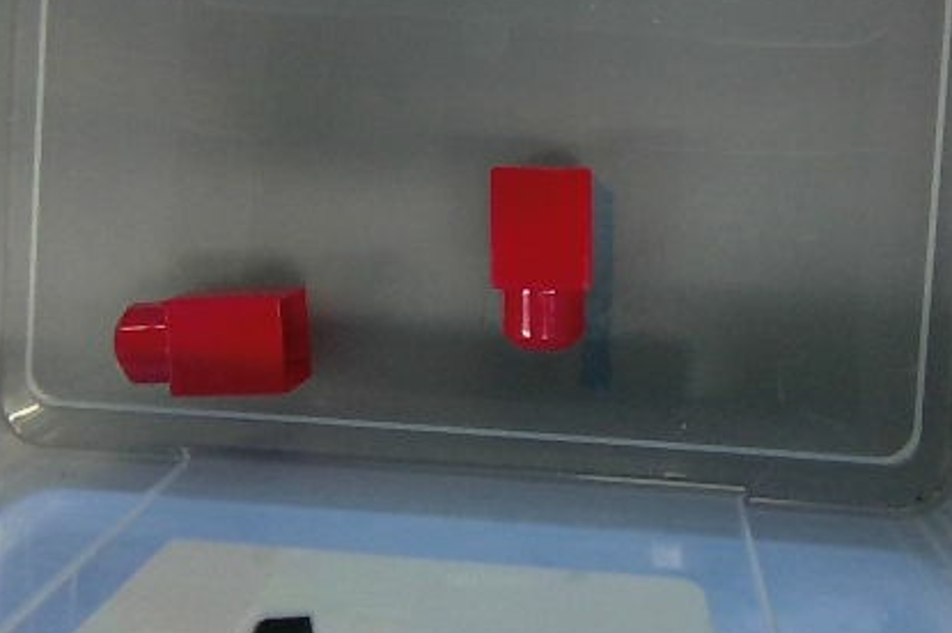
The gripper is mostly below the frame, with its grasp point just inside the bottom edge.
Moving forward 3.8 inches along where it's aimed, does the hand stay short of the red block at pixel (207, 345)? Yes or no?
Yes
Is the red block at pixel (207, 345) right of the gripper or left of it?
Left
